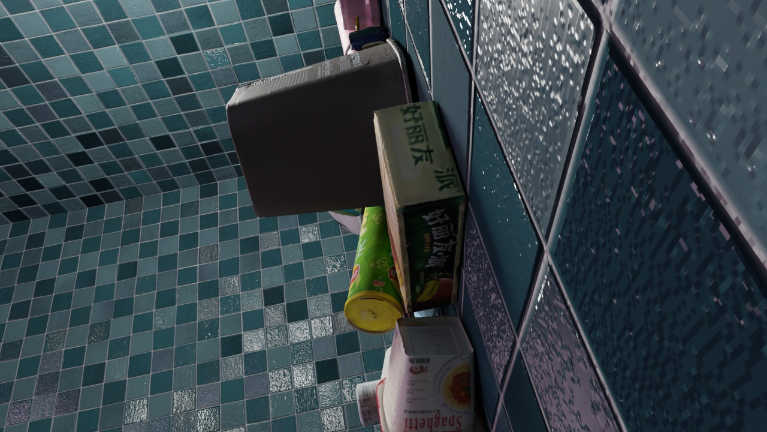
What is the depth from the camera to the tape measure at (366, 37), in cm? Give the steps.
Edges: (349, 43), (386, 32)
Actual span across the view ≈ 5.5 cm
Span in the image = √((386 - 349)² + (43 - 32)²) = 39 px
Focal length ≈ 550 px
Depth = focal length · actual span / span in the image = 550 · 5.5 / 39 = 77.6 cm
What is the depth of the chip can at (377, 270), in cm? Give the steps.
Edges: (374, 206), (373, 334)
Actual span across the view ≈ 17.0 cm
Span in the image = √((374 - 373)² + (334 - 206)²) = 128 px
Depth = focal length · actual span / span in the image = 550 · 17.0 / 128 = 73.0 cm
